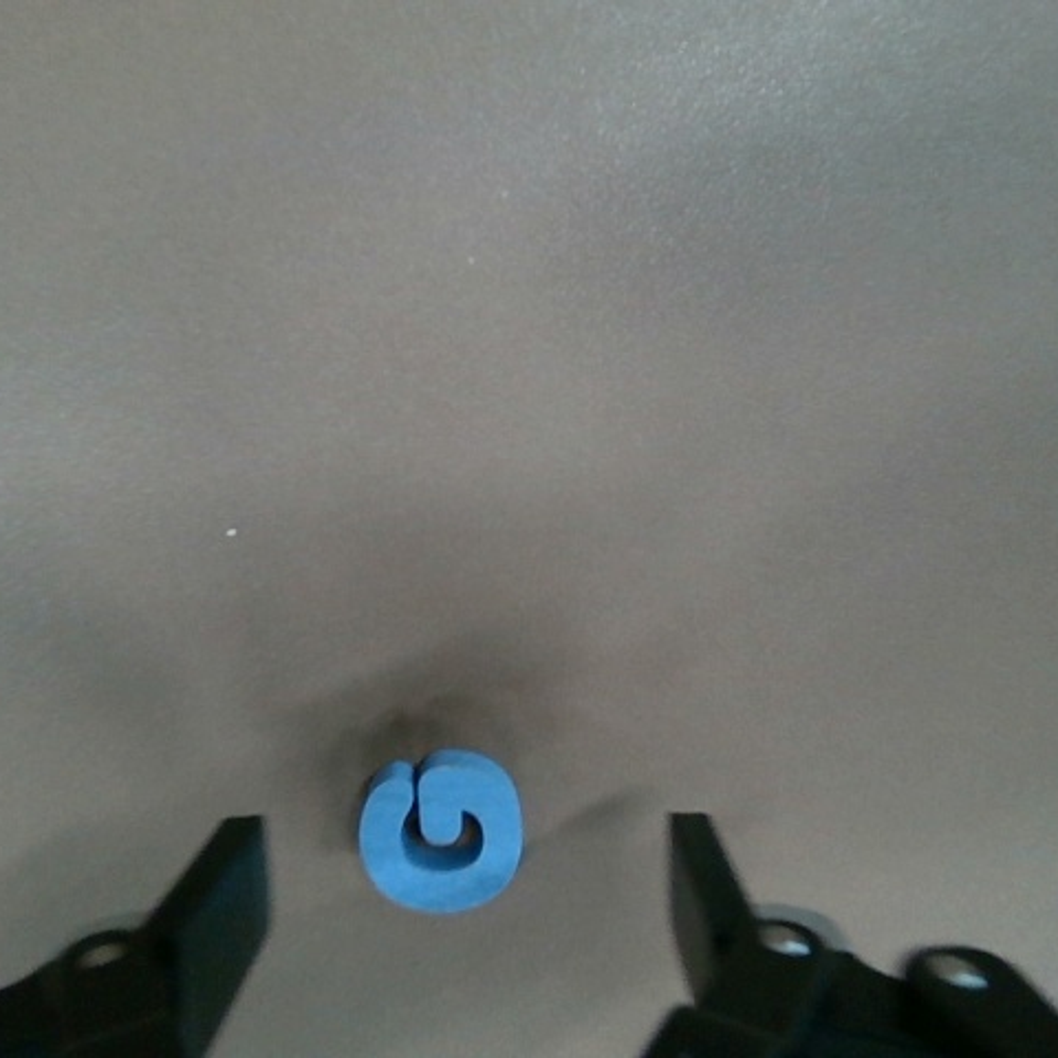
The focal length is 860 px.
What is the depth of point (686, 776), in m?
0.17
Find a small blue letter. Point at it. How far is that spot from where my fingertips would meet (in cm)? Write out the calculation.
Where the fingertips would meet: at (467, 843), depth ≈ 16.4 cm
Small blue letter: at (441, 834), depth ≈ 16.3 cm
Forward = object depth - fingertip depth = 16.3 - 16.4 = -0.1 cm
Right of the fingertips ≈ -0.5 cm
Down from the fingertips ≈ -0.2 cm
Total distance = √(forward² + right² + down²) = √((-0.1)² + (-0.5)² + (-0.2)²) = 0.5 cm
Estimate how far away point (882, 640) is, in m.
0.17
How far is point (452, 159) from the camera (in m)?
0.14
